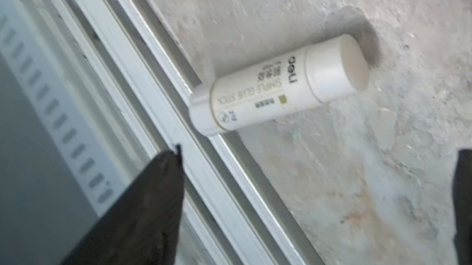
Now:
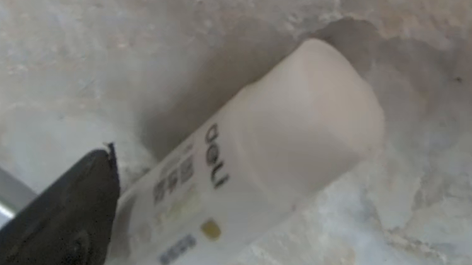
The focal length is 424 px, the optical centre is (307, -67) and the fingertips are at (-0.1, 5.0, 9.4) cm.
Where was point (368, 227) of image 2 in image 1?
[371, 147]
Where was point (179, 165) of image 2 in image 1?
[273, 68]
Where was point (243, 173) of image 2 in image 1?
[304, 81]
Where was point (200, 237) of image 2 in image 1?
[277, 100]
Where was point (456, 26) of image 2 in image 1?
[400, 13]
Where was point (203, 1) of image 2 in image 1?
out of view
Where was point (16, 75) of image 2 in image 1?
[212, 25]
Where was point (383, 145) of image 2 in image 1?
[373, 85]
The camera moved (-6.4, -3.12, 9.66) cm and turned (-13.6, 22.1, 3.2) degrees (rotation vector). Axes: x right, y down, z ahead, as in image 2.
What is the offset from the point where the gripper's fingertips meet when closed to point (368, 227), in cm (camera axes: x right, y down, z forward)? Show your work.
In image 1: (371, 147)
Lens distortion: small
Without the rotation = (371, 147) rotated by (13.6, -22.1, -3.2) degrees = (214, 34)
Shift in y = 34 − 227 = -193 px
Pixels from centre = 34 − (-67) = 101 px
Depth = (focal length × move down − pixels from centre × move ahead) / shift = (424 × (-3.12) − 101 × 9.66) / (-193) = (-1322.88 − 975.66) / (-193) = -2298.54 / (-193) = 11.9 cm
Right of the camera ≈ 1.8 cm
Down from the camera ≈ 7.7 cm
Offset = (right, down, depth) − fingertips = (1.8, 7.7, 11.9) − (-0.1, 5.0, 9.4) = (1.9, 2.7, 2.5) cm
Between the fingers? no
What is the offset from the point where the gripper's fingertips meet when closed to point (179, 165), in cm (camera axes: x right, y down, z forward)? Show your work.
In image 1: (273, 68)
Lens distortion: small
Without the rotation = (273, 68) rotated by (13.6, -22.1, -3.2) degrees = (105, -23)
Shift in y = -23 − 165 = -188 px
Pixels from centre = -23 − (-67) = 44 px
Depth = (focal length × move down − pixels from centre × move ahead) / shift = (424 × (-3.12) − 44 × 9.66) / (-188) = (-1322.88 − 425.04) / (-188) = -1747.92 / (-188) = 9.3 cm
Right of the camera ≈ -2.8 cm
Down from the camera ≈ 4.7 cm
Offset = (right, down, depth) − fingertips = (-2.8, 4.7, 9.3) − (-0.1, 5.0, 9.4) = (-2.7, -0.3, -0.1) cm
Between the fingers? maybe
